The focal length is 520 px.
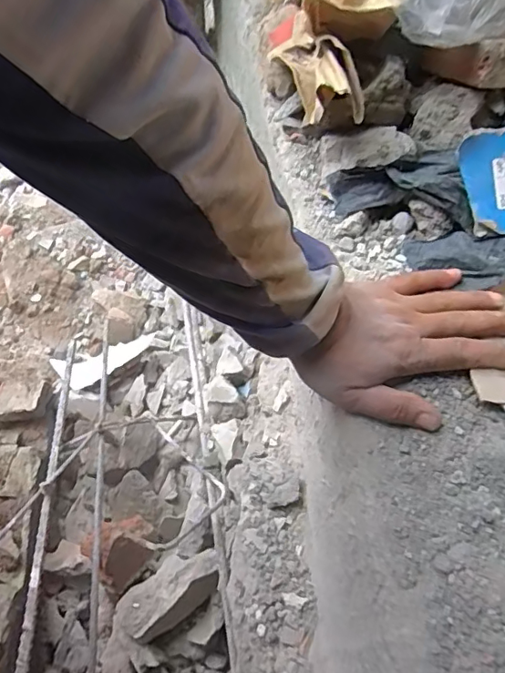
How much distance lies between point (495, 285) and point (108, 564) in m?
0.660

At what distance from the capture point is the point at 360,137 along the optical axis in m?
0.497

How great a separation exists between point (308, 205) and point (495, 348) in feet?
0.704

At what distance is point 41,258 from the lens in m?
1.282

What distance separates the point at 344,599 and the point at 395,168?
36.8cm

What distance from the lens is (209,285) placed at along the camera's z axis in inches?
12.47

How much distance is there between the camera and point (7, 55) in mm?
163

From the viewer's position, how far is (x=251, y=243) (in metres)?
0.295

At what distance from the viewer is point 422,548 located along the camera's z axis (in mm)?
343

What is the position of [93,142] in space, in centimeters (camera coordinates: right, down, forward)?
(-6.5, -8.0, 20.6)

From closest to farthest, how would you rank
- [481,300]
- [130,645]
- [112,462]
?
[481,300] → [130,645] → [112,462]

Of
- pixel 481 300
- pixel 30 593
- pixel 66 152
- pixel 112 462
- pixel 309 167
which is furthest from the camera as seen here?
pixel 112 462

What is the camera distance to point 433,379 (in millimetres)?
402

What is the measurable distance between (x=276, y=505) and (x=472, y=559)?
0.962ft

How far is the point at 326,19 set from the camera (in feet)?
1.397

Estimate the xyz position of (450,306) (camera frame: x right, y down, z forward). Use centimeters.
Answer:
(15.1, -2.5, 41.2)

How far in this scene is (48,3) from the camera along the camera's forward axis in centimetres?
16.3

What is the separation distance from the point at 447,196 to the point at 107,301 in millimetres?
929

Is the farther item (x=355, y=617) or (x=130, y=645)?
(x=130, y=645)

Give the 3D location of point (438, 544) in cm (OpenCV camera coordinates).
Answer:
(11.4, 12.7, 34.2)

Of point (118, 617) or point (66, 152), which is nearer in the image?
point (66, 152)

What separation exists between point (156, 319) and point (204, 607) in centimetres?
61.2
